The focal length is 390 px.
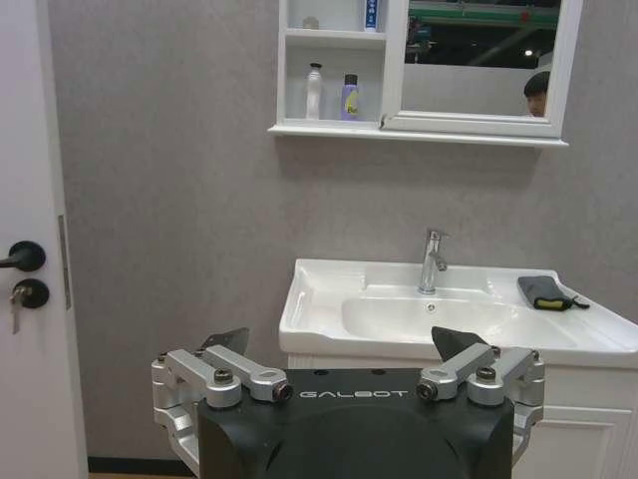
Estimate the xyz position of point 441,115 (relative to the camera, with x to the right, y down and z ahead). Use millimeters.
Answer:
(311, -330, 1005)

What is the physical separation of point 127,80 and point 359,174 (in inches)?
28.36

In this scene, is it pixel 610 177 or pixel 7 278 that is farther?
pixel 610 177

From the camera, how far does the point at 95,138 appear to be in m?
1.146

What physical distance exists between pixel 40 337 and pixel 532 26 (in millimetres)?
1286

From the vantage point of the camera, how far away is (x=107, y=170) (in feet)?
3.824

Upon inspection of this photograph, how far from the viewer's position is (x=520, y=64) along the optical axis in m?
1.005

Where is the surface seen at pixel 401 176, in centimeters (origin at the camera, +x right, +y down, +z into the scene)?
(23.6, -19.7, 114.9)

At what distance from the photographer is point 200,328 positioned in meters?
1.266

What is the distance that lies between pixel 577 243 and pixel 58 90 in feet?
5.234

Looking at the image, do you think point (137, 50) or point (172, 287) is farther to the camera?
point (172, 287)

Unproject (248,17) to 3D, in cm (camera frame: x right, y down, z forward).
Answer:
(-19.9, -62.4, 107.2)

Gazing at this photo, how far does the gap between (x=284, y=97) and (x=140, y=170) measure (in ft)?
1.616

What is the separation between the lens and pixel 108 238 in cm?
121.0

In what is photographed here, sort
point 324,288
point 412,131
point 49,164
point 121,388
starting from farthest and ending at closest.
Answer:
point 121,388
point 324,288
point 412,131
point 49,164

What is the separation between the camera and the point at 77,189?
1.178m

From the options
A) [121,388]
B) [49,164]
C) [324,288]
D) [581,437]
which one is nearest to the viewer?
[49,164]

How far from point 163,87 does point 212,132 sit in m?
0.185

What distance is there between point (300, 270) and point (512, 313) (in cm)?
60.4

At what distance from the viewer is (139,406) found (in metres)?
1.330

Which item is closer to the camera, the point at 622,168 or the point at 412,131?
the point at 412,131

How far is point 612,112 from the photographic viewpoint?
3.620 ft

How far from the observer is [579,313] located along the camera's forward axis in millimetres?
998
